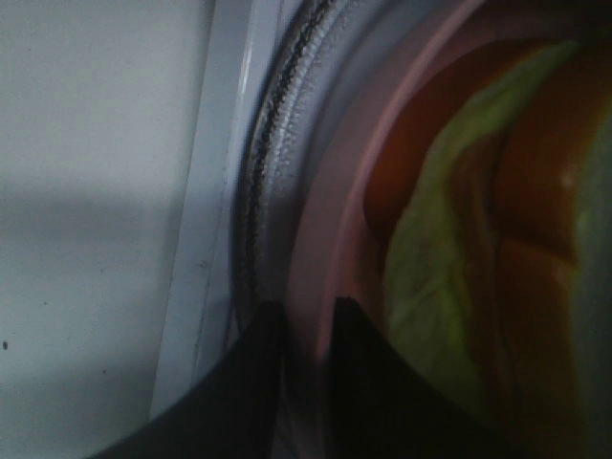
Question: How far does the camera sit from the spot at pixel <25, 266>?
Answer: around 156 mm

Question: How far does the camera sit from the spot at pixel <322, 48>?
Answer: around 141 mm

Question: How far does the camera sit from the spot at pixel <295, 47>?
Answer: around 140 mm

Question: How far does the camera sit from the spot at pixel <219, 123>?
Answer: around 147 mm

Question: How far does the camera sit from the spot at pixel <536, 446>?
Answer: around 110 mm

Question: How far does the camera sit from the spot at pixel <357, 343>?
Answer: around 93 mm

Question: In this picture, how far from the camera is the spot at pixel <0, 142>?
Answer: around 148 mm

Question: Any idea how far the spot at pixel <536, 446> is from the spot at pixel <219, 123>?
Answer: around 118 mm

